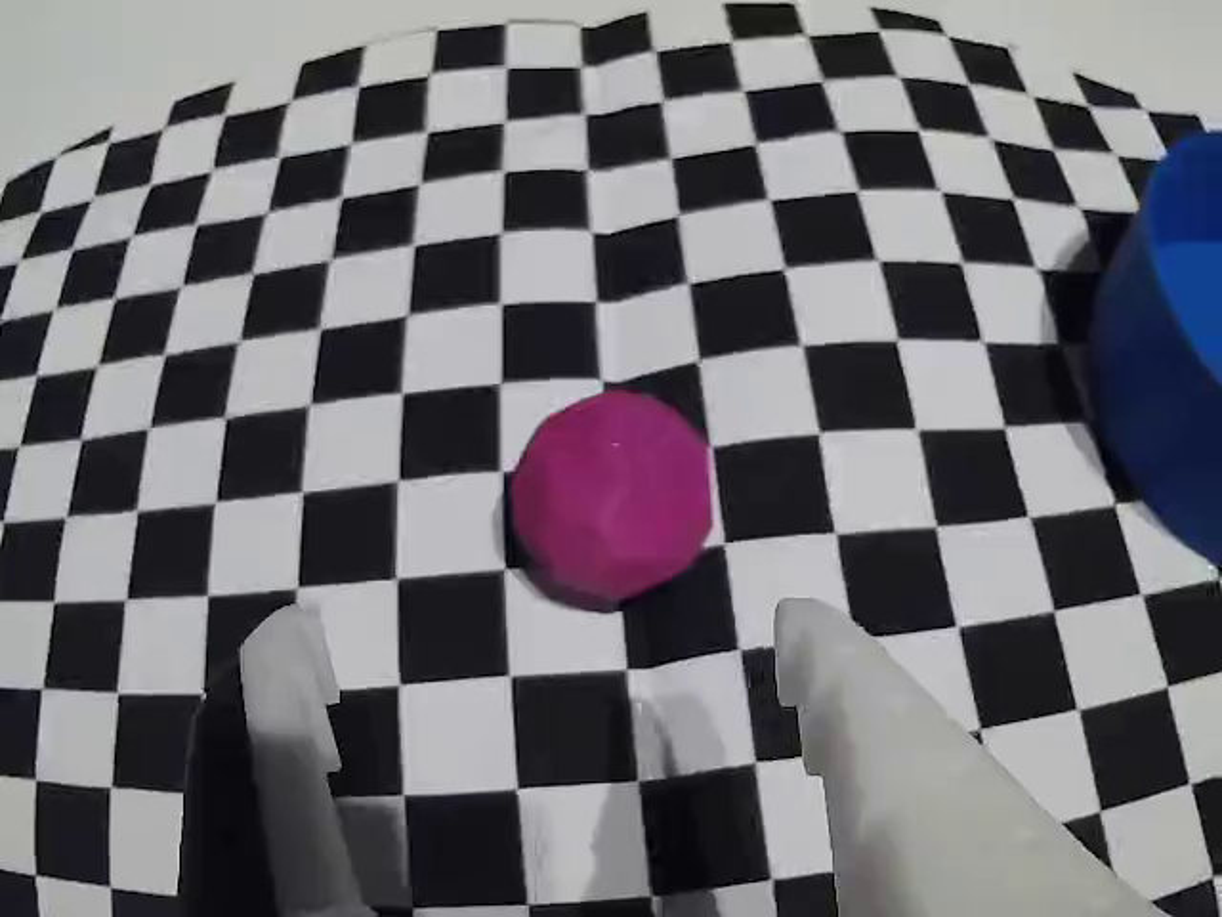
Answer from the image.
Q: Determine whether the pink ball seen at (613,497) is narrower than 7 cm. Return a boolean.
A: true
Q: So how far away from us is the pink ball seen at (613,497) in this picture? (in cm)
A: Around 16.0 cm.
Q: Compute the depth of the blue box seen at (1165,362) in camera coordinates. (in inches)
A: About 6.9 in from the camera.
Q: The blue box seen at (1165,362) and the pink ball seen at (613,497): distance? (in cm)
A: Roughly 10.4 cm.
